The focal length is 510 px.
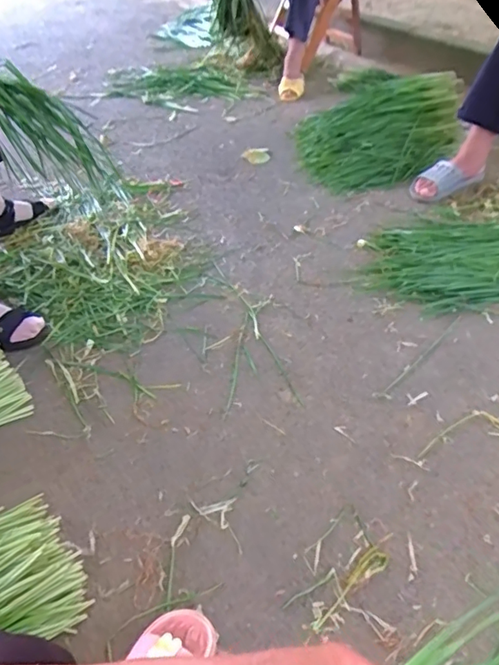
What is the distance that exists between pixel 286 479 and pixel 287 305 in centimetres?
43.4

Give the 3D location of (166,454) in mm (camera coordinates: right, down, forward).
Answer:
(-143, 211, 885)

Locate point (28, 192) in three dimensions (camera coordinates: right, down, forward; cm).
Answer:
(-67.3, -42.7, 156.3)

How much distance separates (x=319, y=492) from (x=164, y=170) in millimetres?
1195

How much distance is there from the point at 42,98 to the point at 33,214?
0.496 metres

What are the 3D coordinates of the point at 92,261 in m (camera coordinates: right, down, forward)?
(-0.386, -0.173, 1.260)

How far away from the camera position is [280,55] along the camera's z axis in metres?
2.254

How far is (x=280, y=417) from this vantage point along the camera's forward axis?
0.932m

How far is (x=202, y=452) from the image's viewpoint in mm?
877

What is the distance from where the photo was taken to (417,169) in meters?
1.552

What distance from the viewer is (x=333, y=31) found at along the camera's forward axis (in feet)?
8.350

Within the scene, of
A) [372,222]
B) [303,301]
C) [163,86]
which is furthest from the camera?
[163,86]

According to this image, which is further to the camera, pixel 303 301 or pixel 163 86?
pixel 163 86

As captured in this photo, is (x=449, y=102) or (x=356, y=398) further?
(x=449, y=102)

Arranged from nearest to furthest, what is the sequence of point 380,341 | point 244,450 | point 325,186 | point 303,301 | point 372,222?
point 244,450, point 380,341, point 303,301, point 372,222, point 325,186

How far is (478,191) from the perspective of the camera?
4.765 ft

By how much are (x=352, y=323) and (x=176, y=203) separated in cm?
69.6

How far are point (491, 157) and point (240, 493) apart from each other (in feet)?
4.360

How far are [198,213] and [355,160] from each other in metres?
0.518

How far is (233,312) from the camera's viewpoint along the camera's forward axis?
114.5cm

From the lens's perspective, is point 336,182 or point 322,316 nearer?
point 322,316

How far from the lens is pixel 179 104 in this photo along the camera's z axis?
2.127 metres

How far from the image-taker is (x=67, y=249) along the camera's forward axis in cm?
127.2
